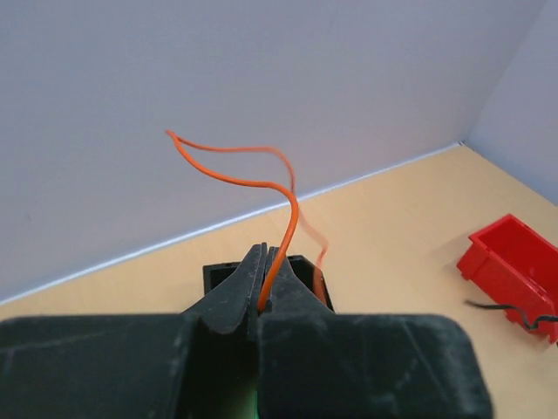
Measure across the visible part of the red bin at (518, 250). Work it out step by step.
True size ≈ 13.7 cm
Edge pixels: (494, 301), (542, 236)
Size in pixels = √((542 - 494)² + (301 - 236)²) = 81 px
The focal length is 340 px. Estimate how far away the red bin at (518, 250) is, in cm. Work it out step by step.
Depth = focal length × true size / size in pixels = 340 × 13.7 / 81 = 57.5 cm
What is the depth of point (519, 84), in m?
0.768
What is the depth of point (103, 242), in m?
0.516
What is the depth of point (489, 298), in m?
0.561
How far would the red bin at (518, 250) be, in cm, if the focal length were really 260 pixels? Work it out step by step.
Depth = focal length × true size / size in pixels = 260 × 13.7 / 81 = 44.0 cm
